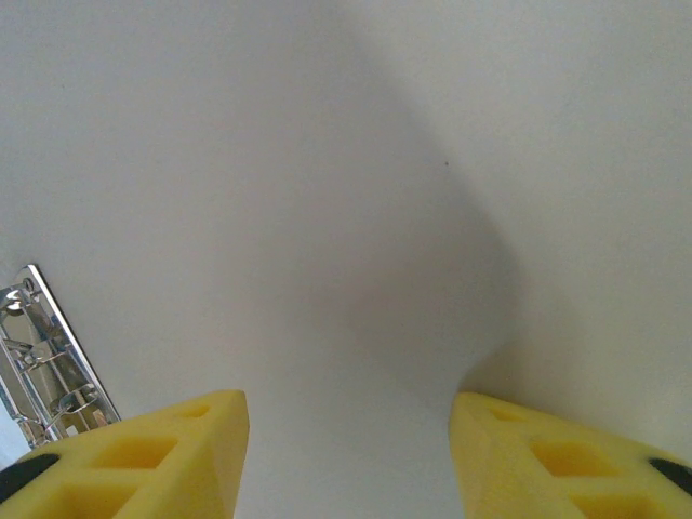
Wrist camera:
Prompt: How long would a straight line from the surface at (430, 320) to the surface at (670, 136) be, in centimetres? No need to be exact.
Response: 5 centimetres

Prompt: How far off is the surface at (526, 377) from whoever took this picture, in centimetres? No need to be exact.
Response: 8 centimetres

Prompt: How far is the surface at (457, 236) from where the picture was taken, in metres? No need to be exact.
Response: 0.08 metres

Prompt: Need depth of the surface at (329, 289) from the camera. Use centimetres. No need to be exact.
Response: 10 centimetres

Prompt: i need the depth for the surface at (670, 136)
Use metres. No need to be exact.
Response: 0.06 metres

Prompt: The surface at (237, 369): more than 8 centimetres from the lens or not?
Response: yes

